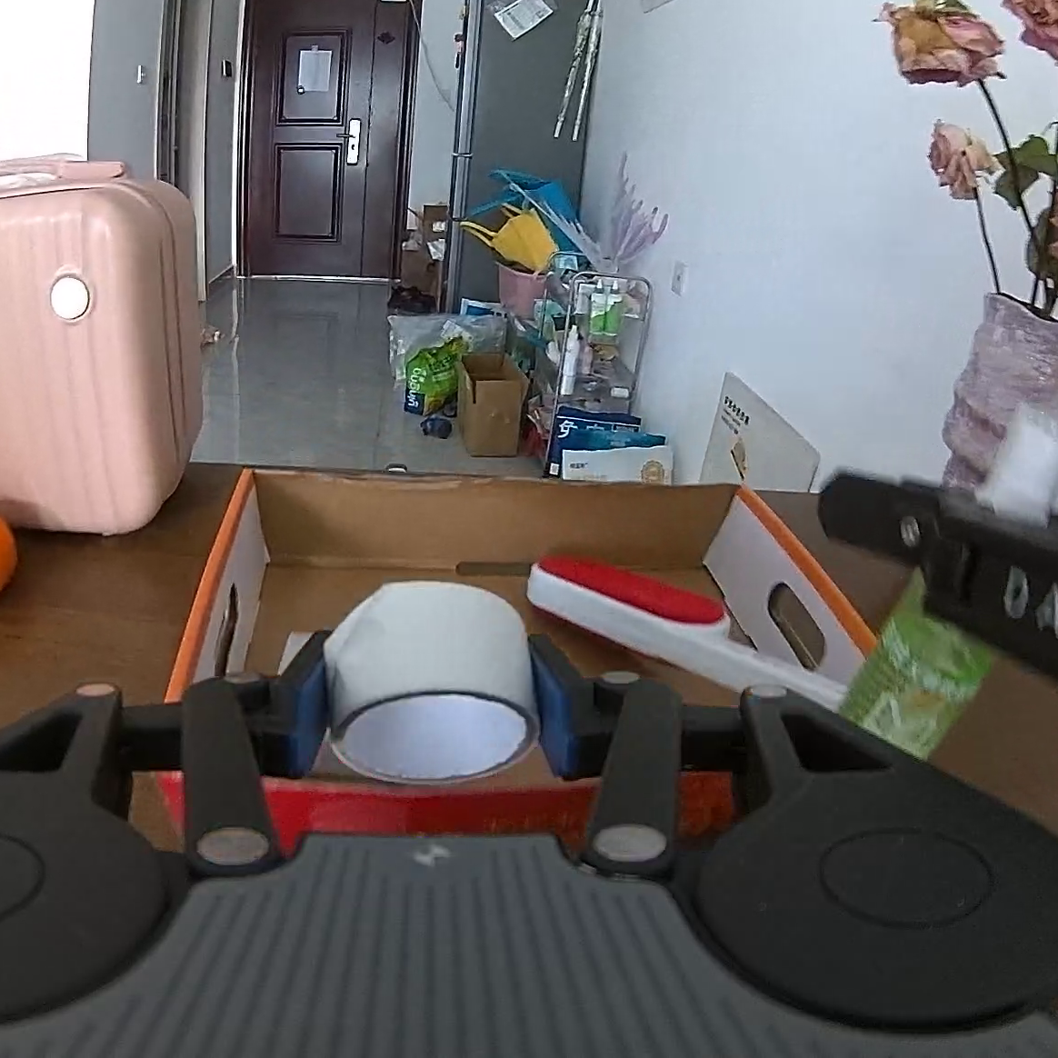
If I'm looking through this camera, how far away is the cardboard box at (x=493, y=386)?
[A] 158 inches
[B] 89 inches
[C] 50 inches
B
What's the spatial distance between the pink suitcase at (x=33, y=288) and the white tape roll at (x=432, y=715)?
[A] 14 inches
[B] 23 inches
A
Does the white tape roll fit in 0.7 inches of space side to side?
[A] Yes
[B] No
B
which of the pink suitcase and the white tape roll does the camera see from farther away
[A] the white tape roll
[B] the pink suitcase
B
